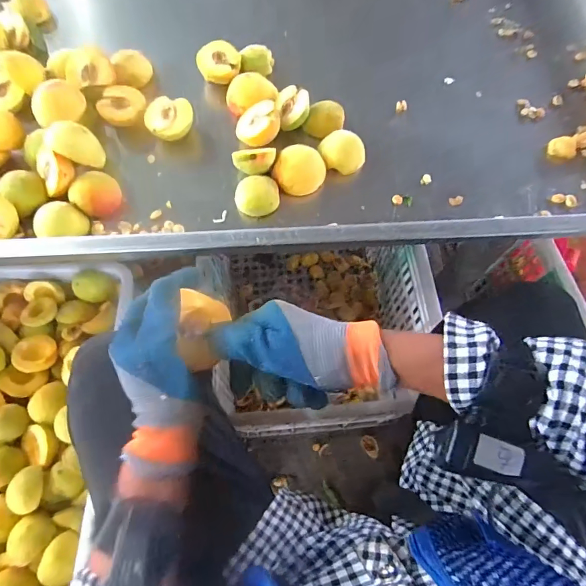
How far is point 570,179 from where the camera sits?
524 mm

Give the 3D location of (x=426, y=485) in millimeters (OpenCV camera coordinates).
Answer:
(134, 197, 394)

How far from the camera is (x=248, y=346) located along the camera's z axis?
29.5 cm

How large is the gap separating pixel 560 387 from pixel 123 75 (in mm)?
606

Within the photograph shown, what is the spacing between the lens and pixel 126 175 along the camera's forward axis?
51.2 cm

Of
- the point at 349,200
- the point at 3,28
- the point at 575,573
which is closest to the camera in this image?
the point at 575,573

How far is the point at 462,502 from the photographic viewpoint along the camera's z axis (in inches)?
14.53

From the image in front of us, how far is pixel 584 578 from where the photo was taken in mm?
332

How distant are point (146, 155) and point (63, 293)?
0.861 feet

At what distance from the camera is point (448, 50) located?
605 mm

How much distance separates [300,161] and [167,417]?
34.0 cm

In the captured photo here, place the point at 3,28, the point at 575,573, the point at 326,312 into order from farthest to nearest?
the point at 326,312
the point at 3,28
the point at 575,573

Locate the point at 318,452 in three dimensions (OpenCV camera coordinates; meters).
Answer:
(0.048, 0.310, 0.743)

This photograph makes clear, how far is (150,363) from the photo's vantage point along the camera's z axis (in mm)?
280

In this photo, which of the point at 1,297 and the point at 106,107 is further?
the point at 1,297

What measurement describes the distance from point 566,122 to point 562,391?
1.503ft

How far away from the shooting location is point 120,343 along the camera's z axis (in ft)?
0.993

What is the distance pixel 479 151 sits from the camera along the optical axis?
1.755 ft

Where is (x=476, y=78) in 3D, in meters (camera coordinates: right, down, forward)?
(0.251, -0.293, 0.583)

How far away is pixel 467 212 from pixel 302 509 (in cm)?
39.8

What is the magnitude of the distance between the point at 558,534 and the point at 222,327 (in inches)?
13.51

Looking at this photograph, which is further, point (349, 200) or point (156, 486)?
point (349, 200)
